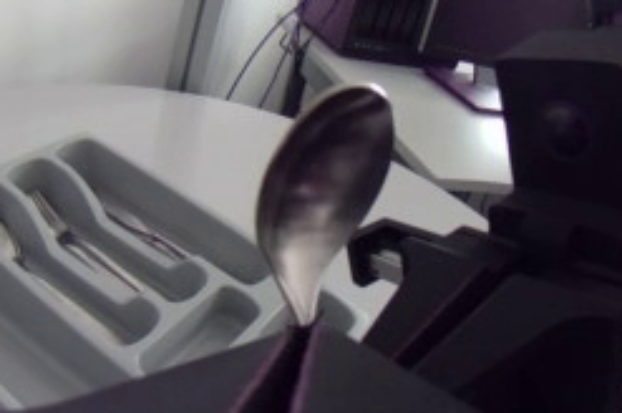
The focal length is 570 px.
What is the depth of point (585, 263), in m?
0.138
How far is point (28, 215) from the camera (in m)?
0.457
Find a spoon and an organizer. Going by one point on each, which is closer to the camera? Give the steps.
Spoon: pixel (331, 159), depth ≈ 12.1 cm
Organizer: pixel (44, 326), depth ≈ 38.4 cm
Compare the depths: 12.1 < 38.4
Closer to the camera: spoon
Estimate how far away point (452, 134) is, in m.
1.071
